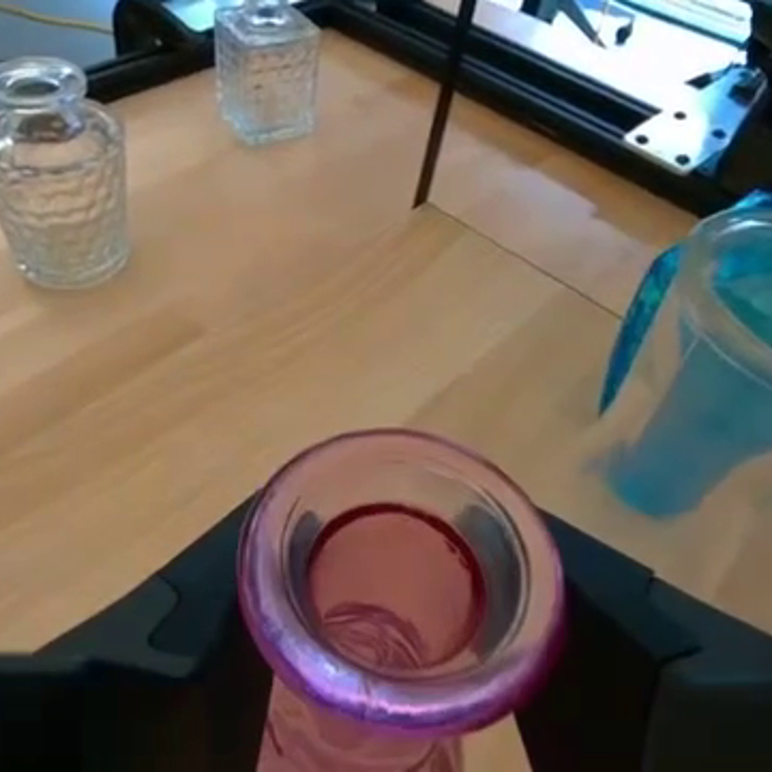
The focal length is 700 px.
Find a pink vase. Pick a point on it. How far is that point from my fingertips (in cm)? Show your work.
Where the fingertips would meet: at (377, 515), depth ≈ 11.0 cm
Pink vase: at (399, 558), depth ≈ 8.0 cm
Forward = object depth − fingertip depth = 8.0 − 11.0 = -3.0 cm
Right of the fingertips ≈ 0.0 cm
Down from the fingertips ≈ 0.0 cm
Straight-line distance = √(forward² + right² + down²) = √((-3.0)² + 0.0² + 0.0²) = 3.0 cm
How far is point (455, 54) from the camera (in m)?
0.32
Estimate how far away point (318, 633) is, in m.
0.07
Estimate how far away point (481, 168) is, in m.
0.47
